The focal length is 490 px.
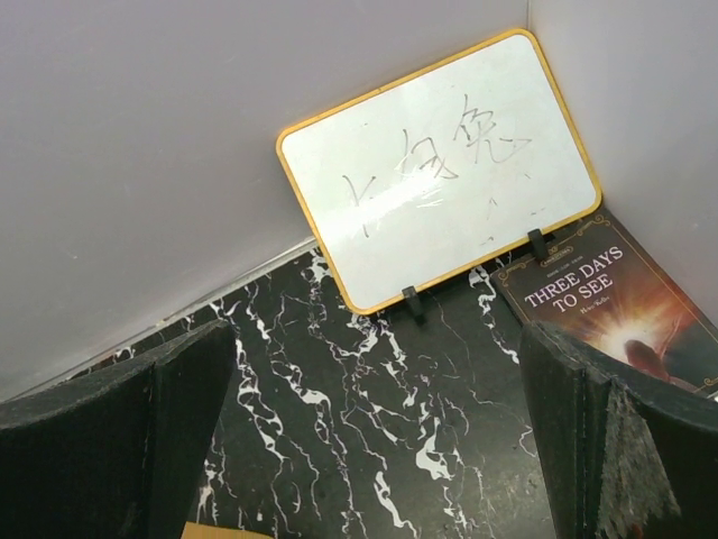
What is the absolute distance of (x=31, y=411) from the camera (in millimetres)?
81

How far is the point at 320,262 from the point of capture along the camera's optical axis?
0.600 m

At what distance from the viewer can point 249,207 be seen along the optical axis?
567mm

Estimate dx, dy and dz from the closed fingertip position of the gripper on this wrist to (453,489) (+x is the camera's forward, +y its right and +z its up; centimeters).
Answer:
(28.5, 8.2, -18.1)

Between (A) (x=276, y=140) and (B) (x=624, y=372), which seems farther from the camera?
(A) (x=276, y=140)

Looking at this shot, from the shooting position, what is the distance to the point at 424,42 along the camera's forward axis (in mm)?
490

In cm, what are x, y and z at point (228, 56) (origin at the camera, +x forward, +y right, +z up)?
(43.5, -11.3, 18.5)

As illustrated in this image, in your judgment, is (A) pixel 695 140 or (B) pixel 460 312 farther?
(B) pixel 460 312

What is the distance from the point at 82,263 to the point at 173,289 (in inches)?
3.98

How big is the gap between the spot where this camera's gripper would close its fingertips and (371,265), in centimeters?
36.6

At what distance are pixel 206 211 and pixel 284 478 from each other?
293 mm

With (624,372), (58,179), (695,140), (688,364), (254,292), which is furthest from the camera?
(254,292)

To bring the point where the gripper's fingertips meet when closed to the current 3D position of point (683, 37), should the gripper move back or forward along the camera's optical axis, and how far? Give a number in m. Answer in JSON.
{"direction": "forward", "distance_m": 0.165}

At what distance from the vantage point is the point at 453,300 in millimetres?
525

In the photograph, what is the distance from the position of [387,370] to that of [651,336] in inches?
10.25

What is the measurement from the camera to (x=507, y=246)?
19.92 inches

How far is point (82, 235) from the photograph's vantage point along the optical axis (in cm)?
51.4

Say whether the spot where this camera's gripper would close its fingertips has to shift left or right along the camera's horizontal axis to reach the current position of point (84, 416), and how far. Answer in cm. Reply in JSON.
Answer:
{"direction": "left", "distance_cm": 4.9}

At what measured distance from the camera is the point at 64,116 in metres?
0.426

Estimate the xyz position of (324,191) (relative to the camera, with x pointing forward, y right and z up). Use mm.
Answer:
(516, -34, 82)

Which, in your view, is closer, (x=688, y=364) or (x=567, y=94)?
(x=688, y=364)

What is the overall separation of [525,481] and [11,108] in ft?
1.733

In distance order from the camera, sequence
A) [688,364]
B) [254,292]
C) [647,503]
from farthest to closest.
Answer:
[254,292] → [688,364] → [647,503]

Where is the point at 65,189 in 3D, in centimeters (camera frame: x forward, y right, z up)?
(47.3, -27.0, 7.4)

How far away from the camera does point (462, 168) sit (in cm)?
50.9

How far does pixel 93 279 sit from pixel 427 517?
0.430 metres

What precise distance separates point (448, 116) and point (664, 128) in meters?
0.211
